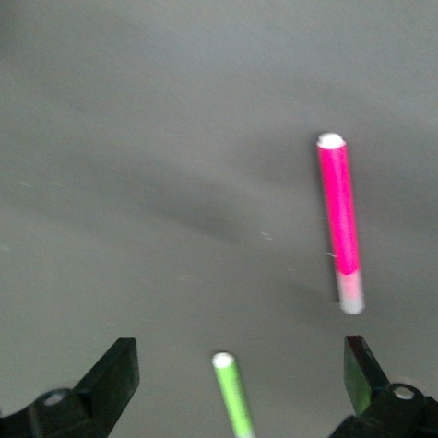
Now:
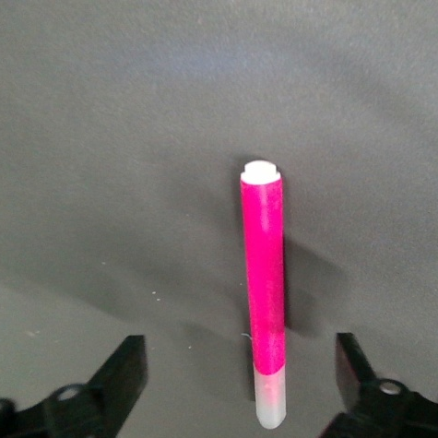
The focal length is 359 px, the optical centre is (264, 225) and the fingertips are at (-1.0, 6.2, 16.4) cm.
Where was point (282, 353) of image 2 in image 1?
[356, 262]
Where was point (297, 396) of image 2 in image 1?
[372, 295]
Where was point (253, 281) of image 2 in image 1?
[332, 217]
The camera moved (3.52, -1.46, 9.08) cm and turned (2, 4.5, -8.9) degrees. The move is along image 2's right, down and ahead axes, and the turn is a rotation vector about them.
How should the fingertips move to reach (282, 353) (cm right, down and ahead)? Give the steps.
In image 1: (356, 262)
Lens distortion: small
Corrected for the turn = (356, 262) rotated by (-2, -4.5, 8.9) degrees = (319, 285)
Shift in y = 285 - 353 = -68 px
Pixels from centre = 285 - 225 = 60 px
Depth = (focal length × move down - pixels from centre × move ahead) / shift = (359 × (-1.46) - 60 × 9.08) / (-68) = (-524.14 - 544.8) / (-68) = -1068.94 / (-68) = 15.7 cm
Right of the camera = (x - centre x) × depth / focal length = (282 - 264) × 15.7 / 359 = 0.8 cm
Down from the camera = (y - centre y) × depth / focal length = (353 - 225) × 15.7 / 359 = 5.6 cm
Offset = (right, down, depth) - fingertips = (0.8, 5.6, 15.7) - (-1.0, 6.2, 16.4) = (1.8, -0.6, -0.7) cm
If I closed now, would that point be between the fingertips? yes
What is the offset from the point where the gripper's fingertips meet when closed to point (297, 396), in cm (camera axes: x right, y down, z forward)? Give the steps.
In image 1: (372, 295)
Lens distortion: small
Corrected for the turn = (372, 295) rotated by (-2, -4.5, 8.9) degrees = (330, 320)
Shift in y = 320 - 396 = -76 px
Pixels from centre = 320 - 225 = 95 px
Depth = (focal length × move down - pixels from centre × move ahead) / shift = (359 × (-1.46) - 95 × 9.08) / (-76) = (-524.14 - 862.6) / (-76) = -1386.74 / (-76) = 18.2 cm
Right of the camera = (x - centre x) × depth / focal length = (297 - 264) × 18.2 / 359 = 1.7 cm
Down from the camera = (y - centre y) × depth / focal length = (396 - 225) × 18.2 / 359 = 8.7 cm
Offset = (right, down, depth) - fingertips = (1.7, 8.7, 18.2) - (-1.0, 6.2, 16.4) = (2.7, 2.5, 1.8) cm
If I closed now, would that point be between the fingertips? no
